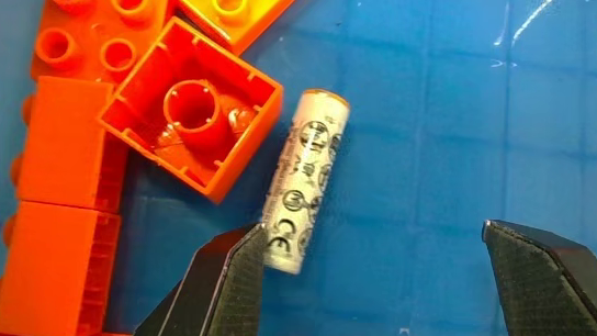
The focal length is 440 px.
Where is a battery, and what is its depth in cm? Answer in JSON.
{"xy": [305, 181], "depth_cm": 11.3}
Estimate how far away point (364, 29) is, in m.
0.133
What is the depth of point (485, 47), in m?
0.139
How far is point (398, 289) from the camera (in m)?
0.124
